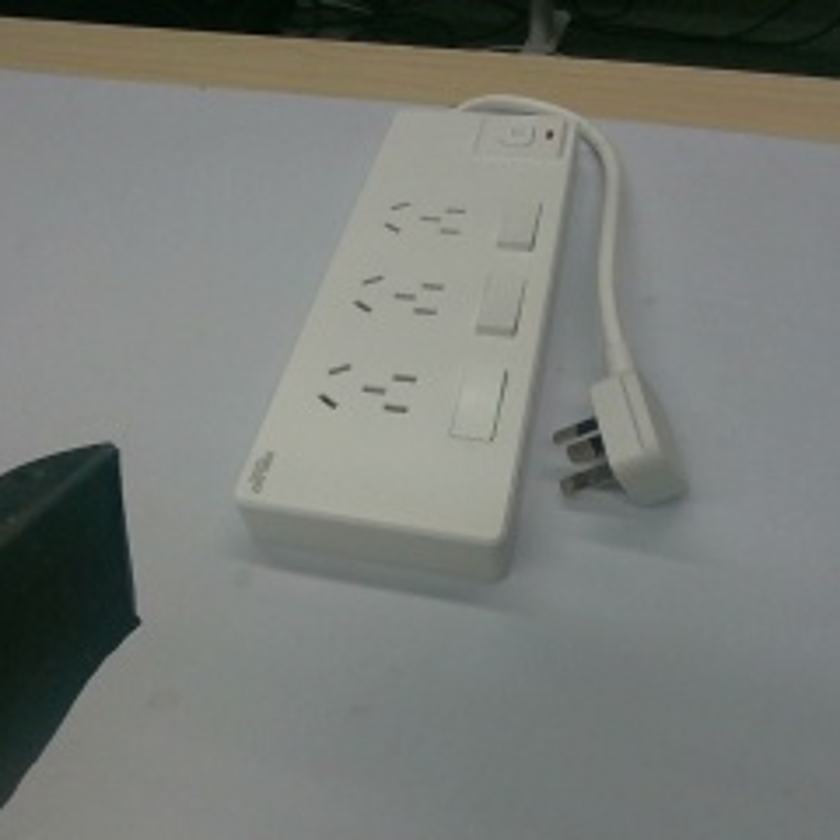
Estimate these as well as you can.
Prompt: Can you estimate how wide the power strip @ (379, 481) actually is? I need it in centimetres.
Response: ~8.4 cm

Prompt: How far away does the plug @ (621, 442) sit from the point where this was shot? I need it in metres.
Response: ~0.226 m

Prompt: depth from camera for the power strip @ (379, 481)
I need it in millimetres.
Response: ~234 mm

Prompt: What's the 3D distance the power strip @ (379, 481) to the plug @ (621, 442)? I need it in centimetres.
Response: ~7.3 cm

